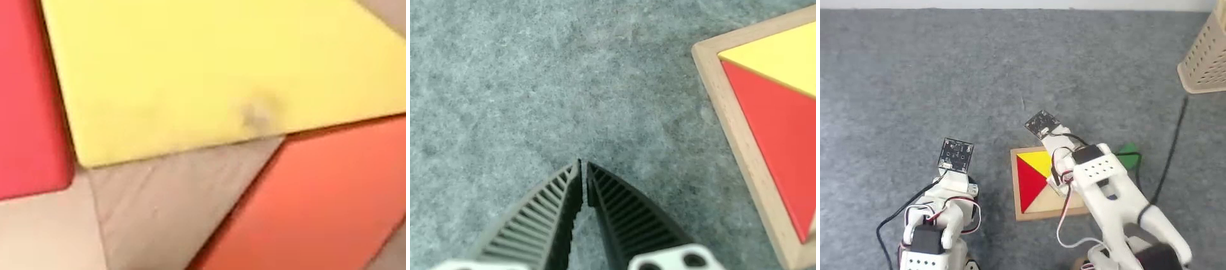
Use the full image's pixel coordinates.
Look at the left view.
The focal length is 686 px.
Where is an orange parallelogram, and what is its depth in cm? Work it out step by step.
Pixel: (330, 217)
Edge pixels: (275, 154), (385, 241)
Size in pixels = √((385 - 275)² + (241 - 154)²) = 140 px
Real size ≈ 2.7 cm
Distance from the camera = focal length × real size / size in pixels = 686 × 2.7 / 140 = 13.2 cm
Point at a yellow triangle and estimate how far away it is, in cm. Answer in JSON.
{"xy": [179, 12], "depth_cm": 11.5}
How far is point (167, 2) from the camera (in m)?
0.114
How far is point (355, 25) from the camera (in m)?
0.116
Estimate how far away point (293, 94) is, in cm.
11.9
